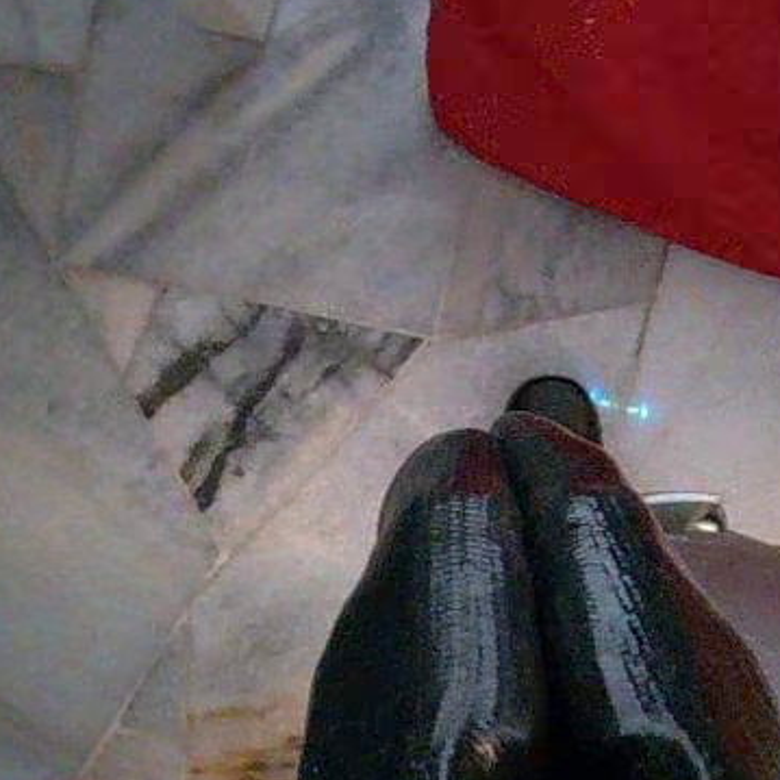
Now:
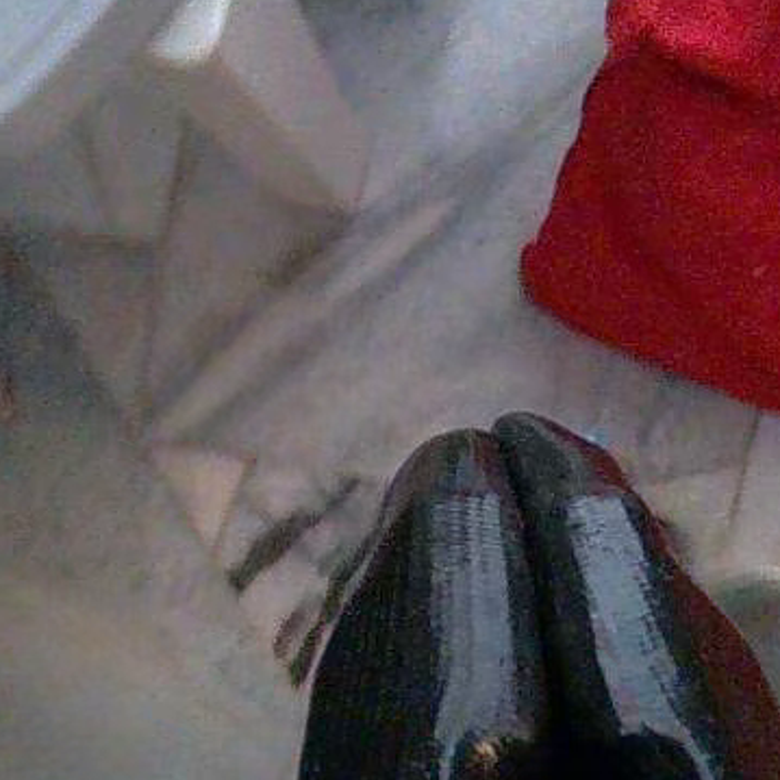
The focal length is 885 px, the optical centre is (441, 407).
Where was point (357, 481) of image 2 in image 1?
[264, 309]
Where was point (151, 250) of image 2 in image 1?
[72, 77]
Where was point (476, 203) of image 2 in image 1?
[390, 30]
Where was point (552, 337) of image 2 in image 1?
[461, 168]
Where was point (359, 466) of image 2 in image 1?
[267, 294]
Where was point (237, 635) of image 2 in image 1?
[147, 459]
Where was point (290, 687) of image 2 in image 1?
[195, 513]
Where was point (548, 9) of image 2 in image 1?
out of view
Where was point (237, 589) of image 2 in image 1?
[148, 414]
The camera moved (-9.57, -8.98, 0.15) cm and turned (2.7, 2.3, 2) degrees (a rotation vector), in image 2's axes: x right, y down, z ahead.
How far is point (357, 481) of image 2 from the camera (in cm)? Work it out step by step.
In image 1: (264, 309)
Lens distortion: small
Without the rotation = (264, 309) rotated by (-2.7, -2.3, -2) degrees = (225, 357)
Parallax in x = 225 - 357 = -132 px
Pixels from centre = 225 - 441 = -216 px
Depth = (focal length * move right - pixels from centre * move ahead) / parallax = (885 * (-9.57) - (-216) * 0.15) / (-132) = (-8469.45 - (-32.4)) / (-132) = -8437.05 / (-132) = 63.9 cm
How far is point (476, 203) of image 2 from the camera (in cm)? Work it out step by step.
In image 1: (390, 30)
Lens distortion: small
Without the rotation = (390, 30) rotated by (-2.7, -2.3, -2) degrees = (343, 80)
Parallax in x = 343 - 476 = -133 px
Pixels from centre = 343 - 441 = -98 px
Depth = (focal length * move right - pixels from centre * move ahead) / parallax = (885 * (-9.57) - (-98) * 0.15) / (-133) = (-8469.45 - (-14.7)) / (-133) = -8454.75 / (-133) = 63.6 cm
